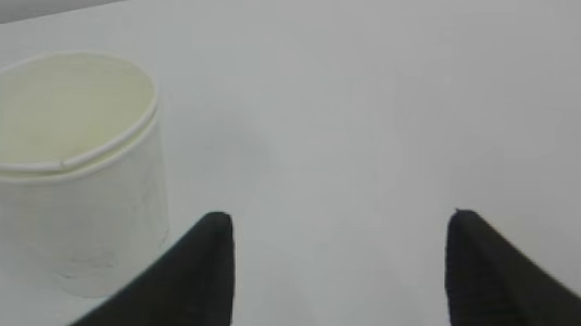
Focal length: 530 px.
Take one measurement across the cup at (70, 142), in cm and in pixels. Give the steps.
Physical size ≈ 10.1 cm
Edge pixels: (63, 53), (83, 295)
Size in pixels = √((83 − 63)² + (295 − 53)²) = 243 px
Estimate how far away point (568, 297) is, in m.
0.08
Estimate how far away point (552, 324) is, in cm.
7.3
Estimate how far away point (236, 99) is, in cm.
33.8
